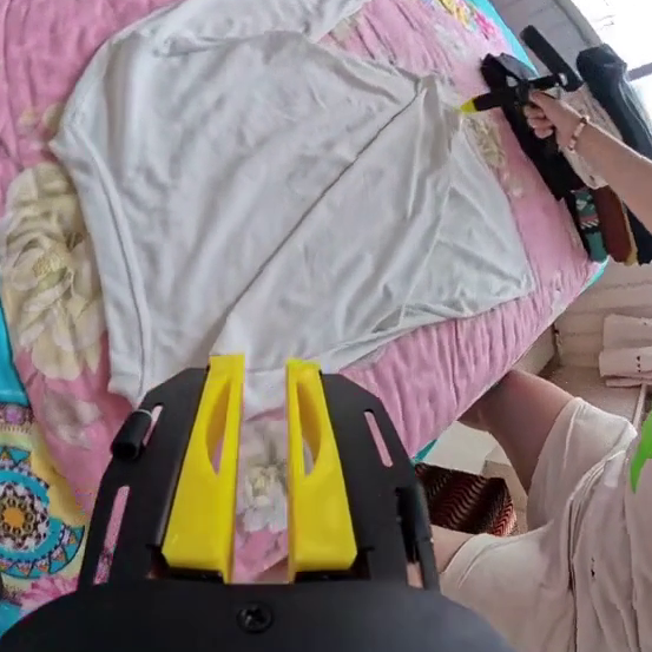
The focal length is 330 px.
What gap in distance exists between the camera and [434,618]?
44 mm

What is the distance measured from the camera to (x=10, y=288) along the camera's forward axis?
0.607 ft

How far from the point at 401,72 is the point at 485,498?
0.851m

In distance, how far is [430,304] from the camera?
1.335ft

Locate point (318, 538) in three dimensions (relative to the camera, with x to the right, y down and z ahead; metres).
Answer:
(0.000, 0.044, 0.061)

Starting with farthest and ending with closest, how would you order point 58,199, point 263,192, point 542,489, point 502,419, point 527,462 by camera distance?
point 502,419, point 527,462, point 542,489, point 263,192, point 58,199

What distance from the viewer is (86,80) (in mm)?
210

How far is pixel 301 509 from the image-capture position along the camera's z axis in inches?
2.62

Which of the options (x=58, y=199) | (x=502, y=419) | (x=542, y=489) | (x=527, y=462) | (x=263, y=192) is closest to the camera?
(x=58, y=199)

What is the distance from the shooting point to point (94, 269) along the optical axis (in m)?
0.225

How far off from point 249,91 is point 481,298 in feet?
1.342

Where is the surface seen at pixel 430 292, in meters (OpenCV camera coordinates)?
(0.131, -0.042, 0.407)

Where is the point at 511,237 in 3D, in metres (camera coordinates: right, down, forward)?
(0.344, -0.165, 0.562)

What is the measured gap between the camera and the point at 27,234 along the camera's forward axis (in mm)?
192

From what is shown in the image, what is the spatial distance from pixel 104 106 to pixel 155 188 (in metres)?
0.103

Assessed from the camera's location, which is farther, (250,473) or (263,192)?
(263,192)

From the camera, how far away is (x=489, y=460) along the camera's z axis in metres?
1.495

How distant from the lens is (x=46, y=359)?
186mm

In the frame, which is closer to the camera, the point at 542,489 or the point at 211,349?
the point at 211,349

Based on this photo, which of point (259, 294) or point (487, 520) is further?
point (487, 520)

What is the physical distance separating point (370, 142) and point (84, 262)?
0.344 meters

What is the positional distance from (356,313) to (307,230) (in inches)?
3.72

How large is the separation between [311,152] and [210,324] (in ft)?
0.705
